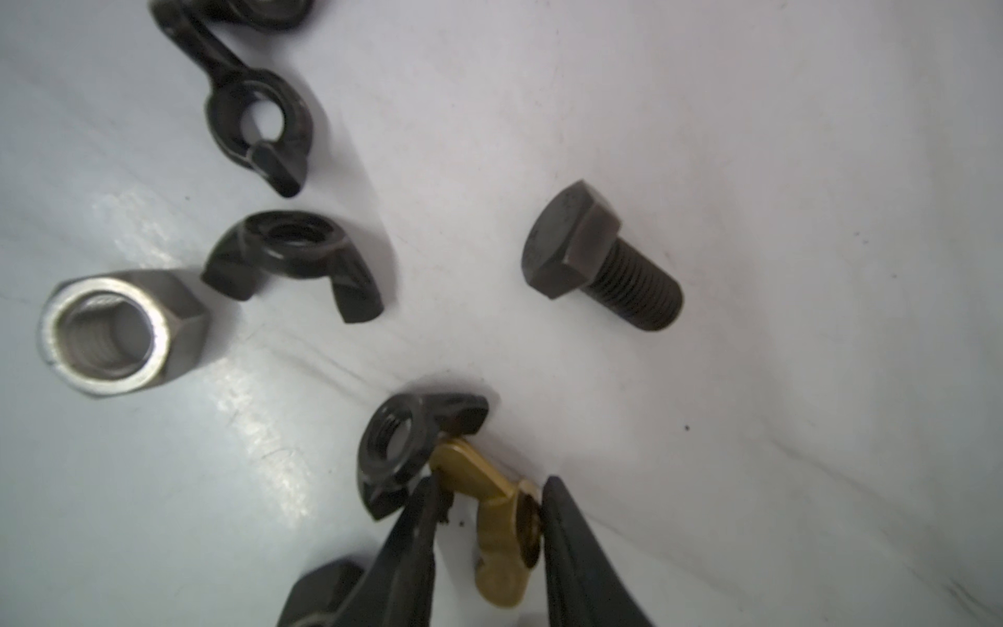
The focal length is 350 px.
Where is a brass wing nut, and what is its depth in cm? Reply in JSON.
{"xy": [502, 538], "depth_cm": 8.8}
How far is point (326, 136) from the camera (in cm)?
8.6
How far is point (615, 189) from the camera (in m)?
0.099
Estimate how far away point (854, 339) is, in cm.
11.8
